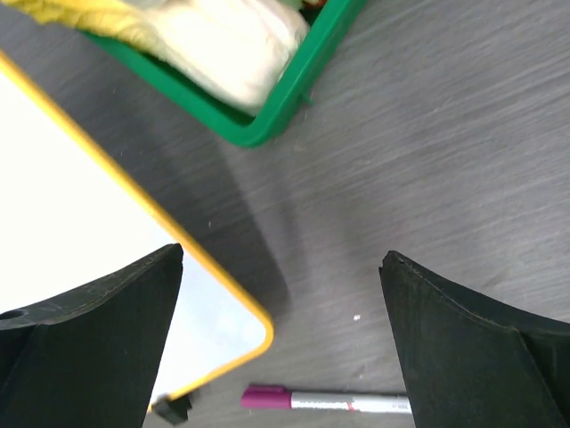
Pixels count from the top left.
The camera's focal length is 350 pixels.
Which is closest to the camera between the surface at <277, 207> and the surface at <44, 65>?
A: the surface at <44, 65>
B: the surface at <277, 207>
B
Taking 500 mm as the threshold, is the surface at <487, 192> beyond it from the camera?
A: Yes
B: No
B
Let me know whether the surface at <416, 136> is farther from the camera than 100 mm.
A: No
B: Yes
B
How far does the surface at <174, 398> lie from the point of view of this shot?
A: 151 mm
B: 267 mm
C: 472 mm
B
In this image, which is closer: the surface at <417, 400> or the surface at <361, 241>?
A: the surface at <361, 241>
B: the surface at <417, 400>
B
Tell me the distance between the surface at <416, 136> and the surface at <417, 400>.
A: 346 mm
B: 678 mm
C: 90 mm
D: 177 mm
D
